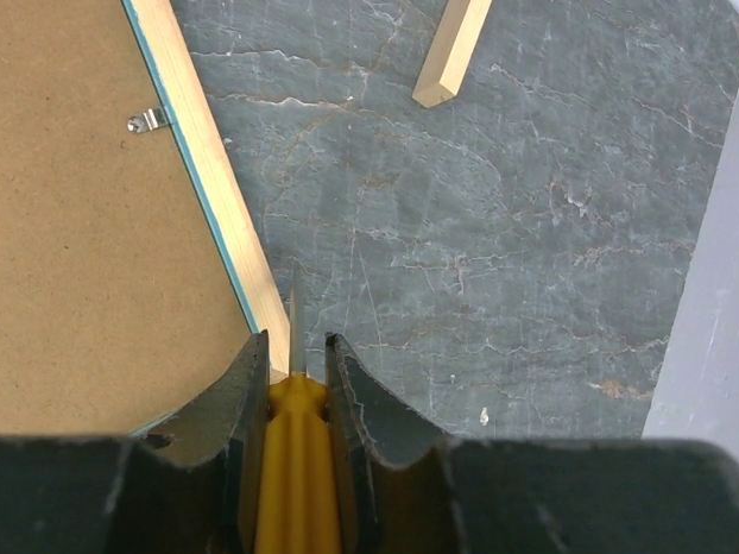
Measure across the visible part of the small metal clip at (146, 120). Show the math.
Physical size ≈ 1.6 cm
Opposite edges: (127, 127), (165, 114)
Size in the image = √((165 - 127)² + (127 - 114)²) = 40 px
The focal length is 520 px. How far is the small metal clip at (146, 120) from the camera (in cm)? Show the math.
Distance from the camera = focal length × physical size / size in the image = 520 × 1.6 / 40 = 20.8 cm
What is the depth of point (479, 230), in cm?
29.3
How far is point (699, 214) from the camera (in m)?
0.383
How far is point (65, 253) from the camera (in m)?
0.195
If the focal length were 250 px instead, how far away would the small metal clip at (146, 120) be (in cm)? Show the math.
Distance from the camera = focal length × physical size / size in the image = 250 × 1.6 / 40 = 10.0 cm
